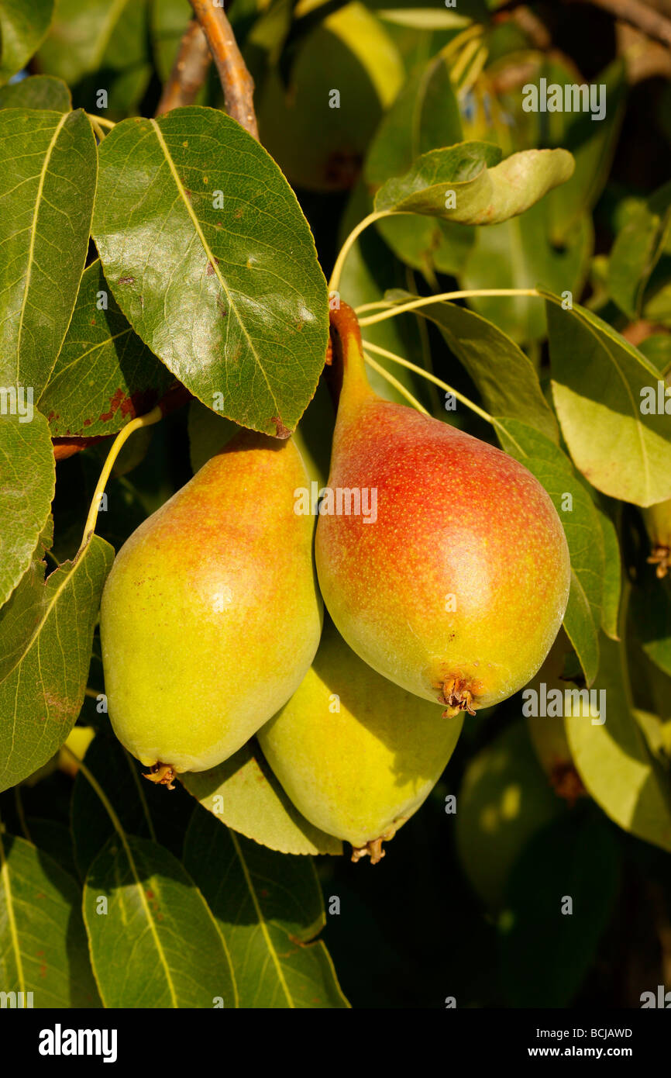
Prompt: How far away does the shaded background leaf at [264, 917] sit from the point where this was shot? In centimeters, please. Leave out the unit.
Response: 45.7

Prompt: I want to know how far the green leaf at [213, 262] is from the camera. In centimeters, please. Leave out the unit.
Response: 36.1

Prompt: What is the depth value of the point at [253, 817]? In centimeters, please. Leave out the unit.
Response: 39.2

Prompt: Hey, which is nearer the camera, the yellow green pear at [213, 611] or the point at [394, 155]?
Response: yellow green pear at [213, 611]

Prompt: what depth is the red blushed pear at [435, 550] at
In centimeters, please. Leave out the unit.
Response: 32.7

